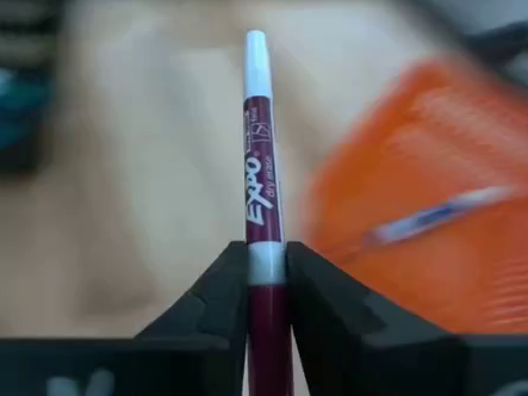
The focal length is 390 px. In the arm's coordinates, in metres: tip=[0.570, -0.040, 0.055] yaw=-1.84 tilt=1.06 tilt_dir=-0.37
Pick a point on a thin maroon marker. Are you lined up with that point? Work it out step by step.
Thin maroon marker: at (259, 150)
Where the gripper would land if lowered straight down: (267, 255)
Offset right in the picture ≈ -0.005 m
Offset up in the picture ≈ 0.027 m
Picture right, in the arm's axes = (cos(yaw), sin(yaw)) = (cos(-1.84), sin(-1.84)) = (-0.266, -0.964)
Picture up, in the arm's axes = (-sin(yaw), cos(yaw)) = (0.964, -0.266)
Move = offset right × picture right + offset up × picture up = -0.005 × (-0.266, -0.964) + 0.027 × (0.964, -0.266) = (0.027, -0.002) m
Goal = tip + move = (0.570, -0.040) + (0.027, -0.002) = (0.597, -0.042) m
Distance to move = √(0.027² + (-0.002)²) = 0.027 m
Lined up (within 0.02 m)? 0.027 ≥ 0.02, so no
